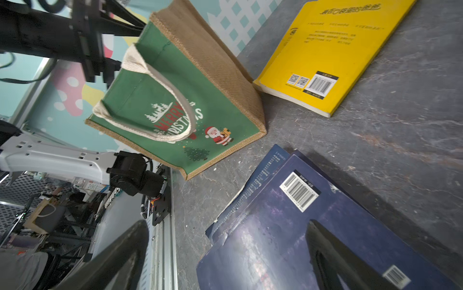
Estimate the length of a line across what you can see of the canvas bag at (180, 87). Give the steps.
Physical size ~ 25.0 cm
Opposite edges: (125, 55), (262, 136)
Size in pixels = sqrt((262 - 125)**2 + (136 - 55)**2) = 159 px
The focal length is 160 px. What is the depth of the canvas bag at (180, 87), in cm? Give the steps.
Depth = focal length * physical size / size in pixels = 160 * 25.0 / 159 = 25.2 cm
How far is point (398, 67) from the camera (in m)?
0.211
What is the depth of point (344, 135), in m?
0.217
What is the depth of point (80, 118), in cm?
60.7
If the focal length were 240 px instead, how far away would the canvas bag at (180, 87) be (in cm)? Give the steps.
Depth = focal length * physical size / size in pixels = 240 * 25.0 / 159 = 37.7 cm
